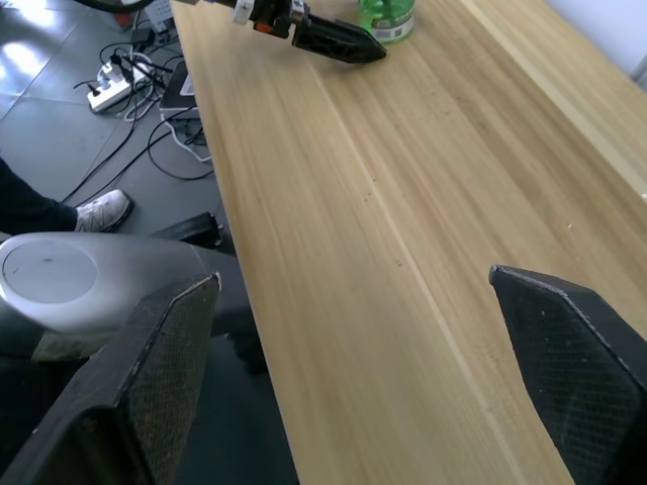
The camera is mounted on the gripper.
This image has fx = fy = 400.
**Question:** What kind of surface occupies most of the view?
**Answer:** A light wood-grain tabletop

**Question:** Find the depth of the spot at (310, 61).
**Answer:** 0.332m

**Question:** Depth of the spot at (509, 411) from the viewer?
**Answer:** 0.199m

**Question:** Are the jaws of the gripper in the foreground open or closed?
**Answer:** Open

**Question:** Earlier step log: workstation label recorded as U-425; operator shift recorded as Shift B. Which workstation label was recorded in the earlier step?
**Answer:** The recorded workstation label was U-425.

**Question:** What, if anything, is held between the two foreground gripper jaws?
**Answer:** Nothing

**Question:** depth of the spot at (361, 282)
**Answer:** 0.239m

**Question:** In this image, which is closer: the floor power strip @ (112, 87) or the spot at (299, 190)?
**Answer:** The spot at (299, 190)

